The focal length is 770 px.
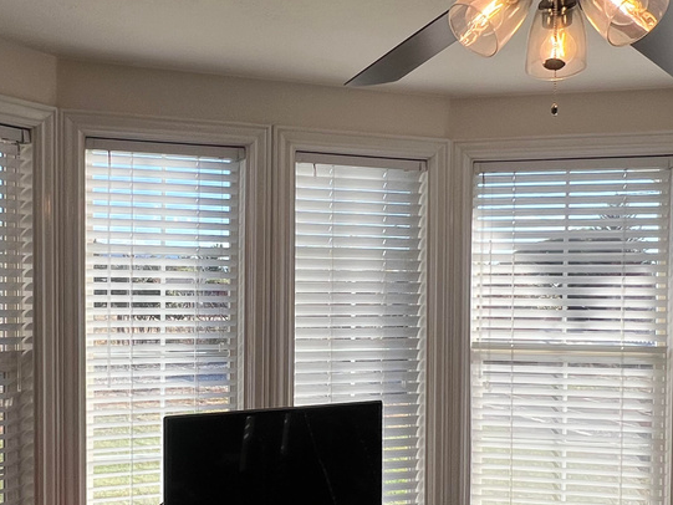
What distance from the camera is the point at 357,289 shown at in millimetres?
3263

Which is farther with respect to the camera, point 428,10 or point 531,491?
point 531,491

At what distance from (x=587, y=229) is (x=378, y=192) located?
2.89ft

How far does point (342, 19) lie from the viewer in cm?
238

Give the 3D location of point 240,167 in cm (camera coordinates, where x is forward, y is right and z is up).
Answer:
(309, -39, 34)

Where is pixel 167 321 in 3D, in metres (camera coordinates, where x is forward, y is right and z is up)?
(2.92, -0.65, -0.27)

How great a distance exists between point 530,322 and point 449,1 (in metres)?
1.54

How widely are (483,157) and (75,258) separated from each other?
69.0 inches

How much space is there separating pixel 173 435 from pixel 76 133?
120cm

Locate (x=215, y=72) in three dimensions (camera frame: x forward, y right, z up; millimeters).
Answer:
(2974, -466, 682)

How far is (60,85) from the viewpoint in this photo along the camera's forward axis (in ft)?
9.10

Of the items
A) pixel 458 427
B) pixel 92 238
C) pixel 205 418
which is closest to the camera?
pixel 205 418

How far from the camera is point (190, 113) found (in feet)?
9.74

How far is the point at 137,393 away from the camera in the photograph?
9.38 ft

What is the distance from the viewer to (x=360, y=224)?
3282 millimetres

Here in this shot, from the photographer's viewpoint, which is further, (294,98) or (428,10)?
(294,98)

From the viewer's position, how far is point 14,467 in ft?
8.53

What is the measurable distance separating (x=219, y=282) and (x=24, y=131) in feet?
2.99

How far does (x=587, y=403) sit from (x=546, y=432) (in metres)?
0.21

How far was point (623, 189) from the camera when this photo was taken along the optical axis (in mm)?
3328

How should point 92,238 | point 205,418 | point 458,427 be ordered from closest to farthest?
point 205,418
point 92,238
point 458,427

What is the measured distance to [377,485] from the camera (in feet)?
8.61
